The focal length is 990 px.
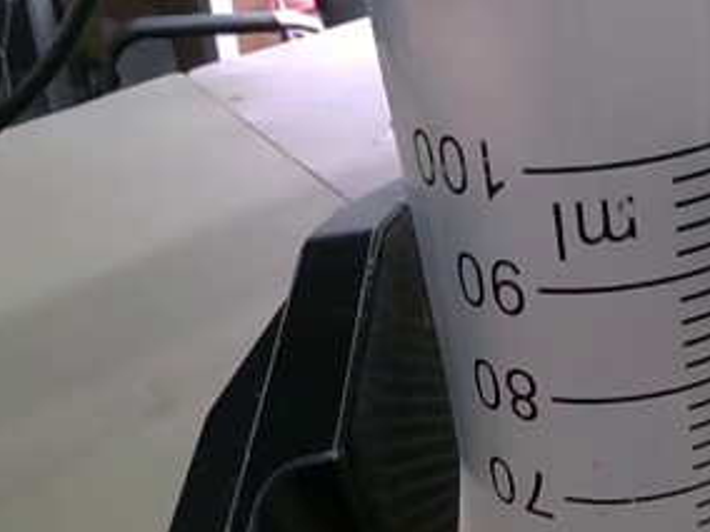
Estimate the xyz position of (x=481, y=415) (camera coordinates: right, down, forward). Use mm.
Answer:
(11, 13, 89)

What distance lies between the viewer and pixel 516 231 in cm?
7.7

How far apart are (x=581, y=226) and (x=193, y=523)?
34 millimetres

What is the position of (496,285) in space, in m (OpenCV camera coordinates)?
(0.011, 0.002, 0.080)

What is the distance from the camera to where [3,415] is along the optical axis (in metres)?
0.364

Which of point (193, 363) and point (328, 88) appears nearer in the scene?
point (193, 363)

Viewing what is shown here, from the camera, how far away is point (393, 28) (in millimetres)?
77

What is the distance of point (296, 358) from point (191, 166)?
0.462 m

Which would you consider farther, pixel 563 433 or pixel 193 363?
pixel 193 363

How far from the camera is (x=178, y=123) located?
57.6 centimetres

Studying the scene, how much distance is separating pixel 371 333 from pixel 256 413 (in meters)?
0.010

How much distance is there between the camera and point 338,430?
6.6 cm

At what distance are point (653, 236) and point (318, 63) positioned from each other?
0.582 m

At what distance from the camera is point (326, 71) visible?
0.630 meters

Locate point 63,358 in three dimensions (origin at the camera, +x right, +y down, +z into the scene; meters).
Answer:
(-0.106, 0.033, 0.390)

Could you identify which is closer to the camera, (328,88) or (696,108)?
(696,108)

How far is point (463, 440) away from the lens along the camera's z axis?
0.093 metres

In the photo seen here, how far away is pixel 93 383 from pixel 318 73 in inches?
12.12

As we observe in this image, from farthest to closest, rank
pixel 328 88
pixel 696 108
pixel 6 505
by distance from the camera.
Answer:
pixel 328 88 → pixel 6 505 → pixel 696 108

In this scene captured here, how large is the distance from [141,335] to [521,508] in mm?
323

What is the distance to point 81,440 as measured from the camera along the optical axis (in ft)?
1.142

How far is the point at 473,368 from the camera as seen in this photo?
0.283 feet

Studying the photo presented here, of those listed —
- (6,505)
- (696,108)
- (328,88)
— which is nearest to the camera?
(696,108)
